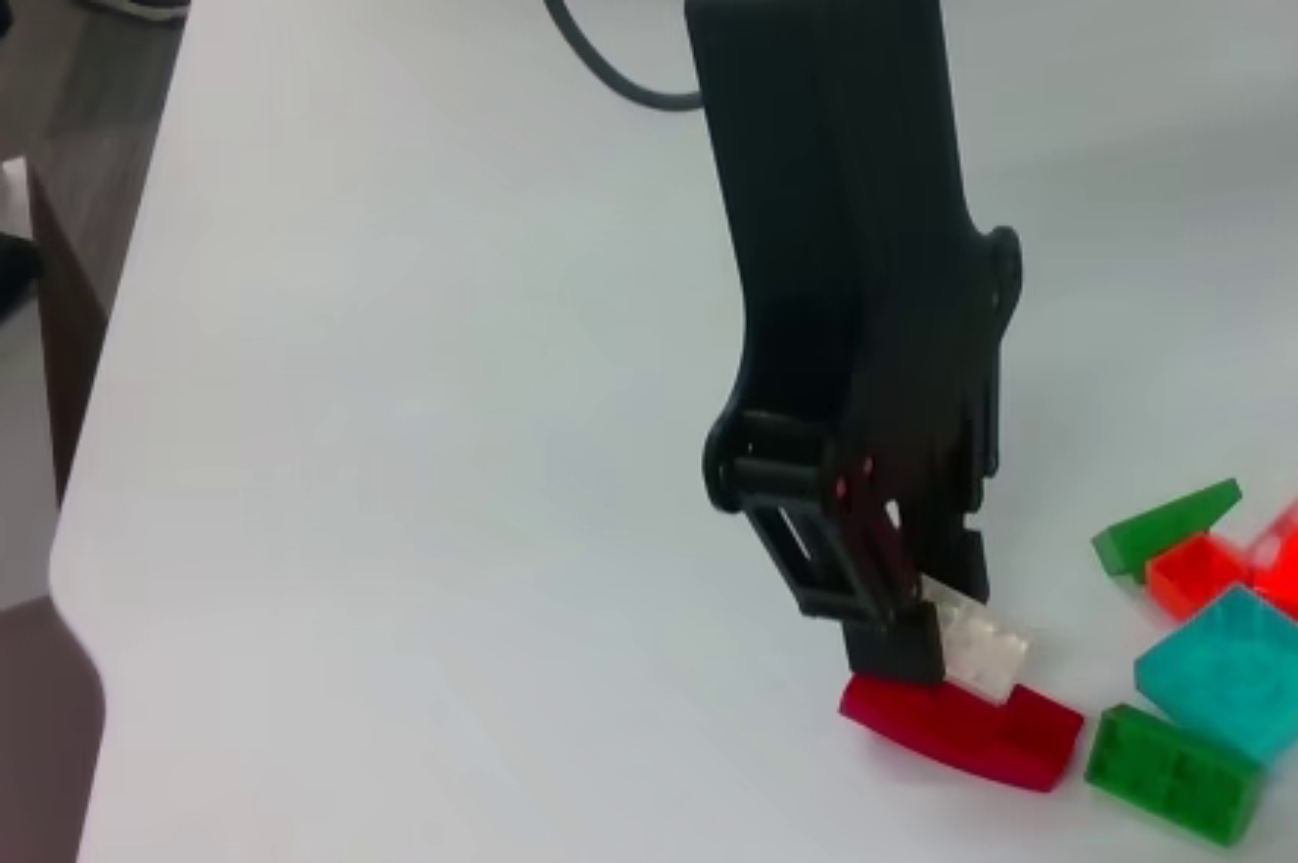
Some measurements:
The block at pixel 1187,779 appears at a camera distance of 14 in.
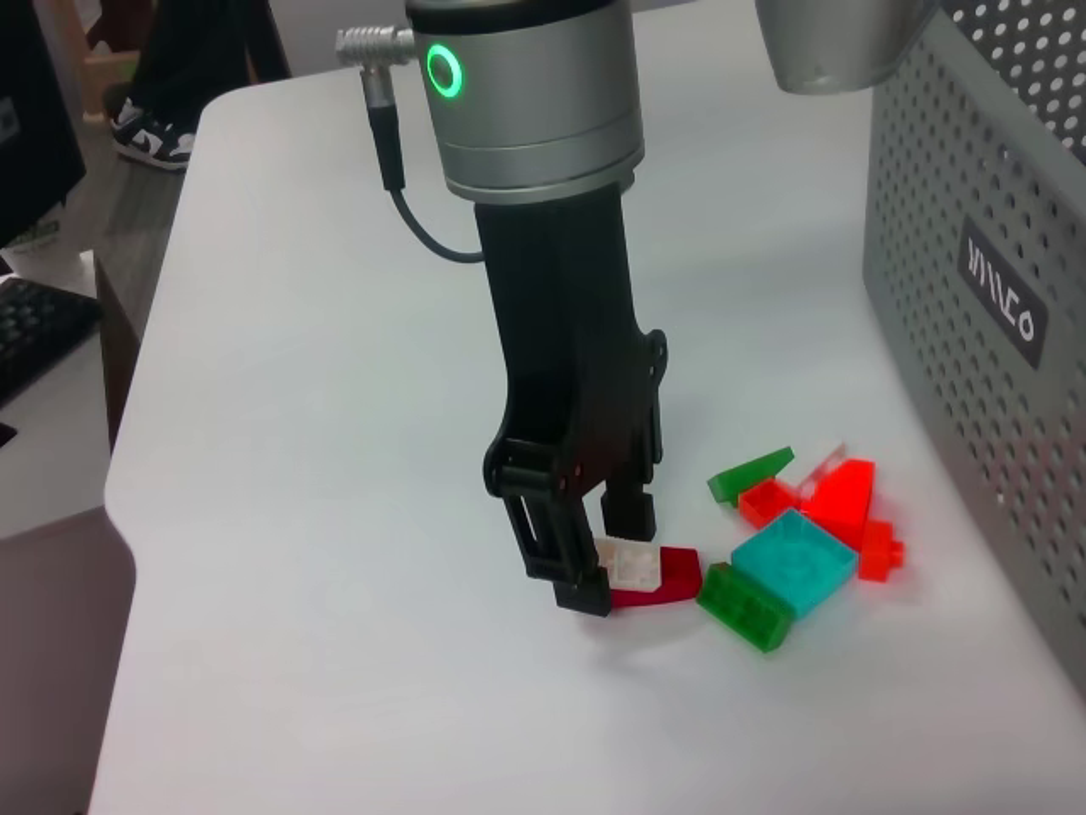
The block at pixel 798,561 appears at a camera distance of 14 in.
